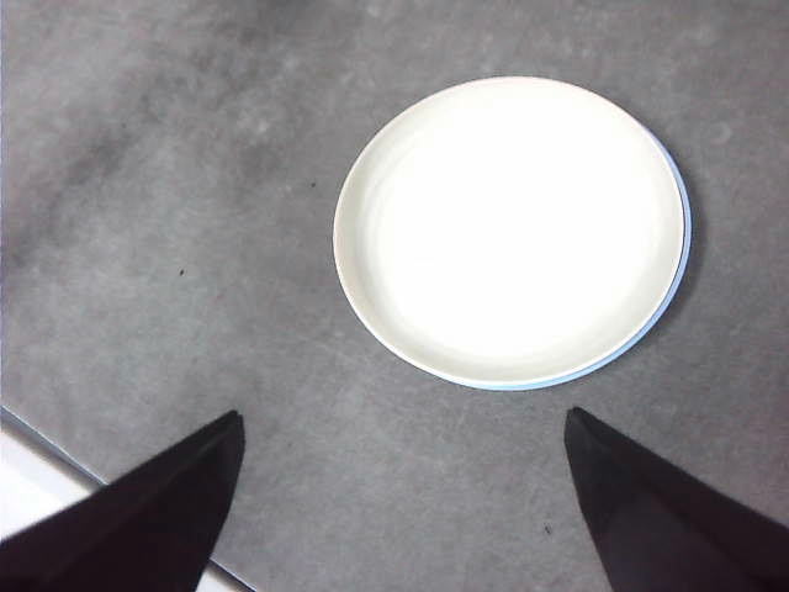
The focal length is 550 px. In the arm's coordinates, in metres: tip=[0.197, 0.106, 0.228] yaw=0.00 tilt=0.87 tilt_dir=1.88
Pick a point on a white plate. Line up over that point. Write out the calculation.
White plate: pixel (509, 228)
Going straight down, the gripper lands at: (533, 508)
Error right in the image: about 0.001 m
Error up in the image: about 0.168 m
Image right, in the arm's axes = (cos(yaw), sin(yaw)) = (cos(0.00), sin(0.00)) = (1.000, 0.000)
Image up, in the arm's axes = (-sin(yaw), cos(yaw)) = (0.000, 1.000)
Move = error right * image right + error up * image up = 0.001 * (1.000, 0.000) + 0.168 * (0.000, 1.000) = (0.001, 0.168) m
Target = tip + move = (0.197, 0.106) + (0.001, 0.168) = (0.198, 0.274) m
Length of the move = sqrt(0.001^2 + 0.168^2) = 0.168 m
Lined up already (within 0.02 m)? 0.168 >= 0.02, so no
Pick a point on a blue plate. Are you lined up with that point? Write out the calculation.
Blue plate: pixel (679, 246)
Going straight down, the gripper lands at: (533, 508)
Error right in the image: about 0.094 m
Error up in the image: about 0.133 m
Image right, in the arm's axes = (cos(yaw), sin(yaw)) = (cos(0.00), sin(0.00)) = (1.000, 0.000)
Image up, in the arm's axes = (-sin(yaw), cos(yaw)) = (0.000, 1.000)
Move = error right * image right + error up * image up = 0.094 * (1.000, 0.000) + 0.133 * (0.000, 1.000) = (0.094, 0.133) m
Target = tip + move = (0.197, 0.106) + (0.094, 0.133) = (0.291, 0.239) m
Length of the move = sqrt(0.094^2 + 0.133^2) = 0.163 m
Lined up (within 0.02 m)? 0.163 >= 0.02, so no
